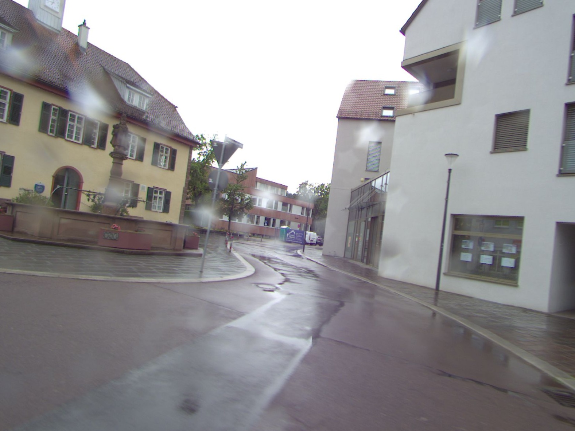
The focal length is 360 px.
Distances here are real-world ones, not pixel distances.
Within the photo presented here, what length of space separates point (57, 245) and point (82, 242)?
3.03ft

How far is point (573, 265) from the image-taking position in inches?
516

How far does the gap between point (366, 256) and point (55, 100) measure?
770 inches

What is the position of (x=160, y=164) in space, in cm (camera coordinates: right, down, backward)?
(-1054, -411, -3016)

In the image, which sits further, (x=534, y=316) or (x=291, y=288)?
(x=534, y=316)

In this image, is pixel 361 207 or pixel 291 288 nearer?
pixel 291 288

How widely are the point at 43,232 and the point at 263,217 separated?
5356 cm

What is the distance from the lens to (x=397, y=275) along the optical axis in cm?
1538

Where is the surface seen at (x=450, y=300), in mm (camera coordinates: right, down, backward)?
(6205, 3117, -13582)

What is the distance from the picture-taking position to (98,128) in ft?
72.5

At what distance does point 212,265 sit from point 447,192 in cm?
946

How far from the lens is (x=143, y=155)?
967 inches

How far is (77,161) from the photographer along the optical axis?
2108 centimetres

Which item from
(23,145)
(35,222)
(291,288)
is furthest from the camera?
(23,145)

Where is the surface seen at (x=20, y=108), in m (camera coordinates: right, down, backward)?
(-13.54, -5.22, -18.49)

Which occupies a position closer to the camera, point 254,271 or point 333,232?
point 254,271

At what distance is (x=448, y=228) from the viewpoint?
14.0 meters

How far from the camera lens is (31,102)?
1899 cm

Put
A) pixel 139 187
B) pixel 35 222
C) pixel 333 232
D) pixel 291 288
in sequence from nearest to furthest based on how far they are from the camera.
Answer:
pixel 291 288, pixel 35 222, pixel 139 187, pixel 333 232

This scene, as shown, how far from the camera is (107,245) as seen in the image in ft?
35.4

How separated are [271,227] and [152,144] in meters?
41.4

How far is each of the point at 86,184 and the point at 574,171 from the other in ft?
77.0

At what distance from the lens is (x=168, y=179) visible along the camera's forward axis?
26.6m
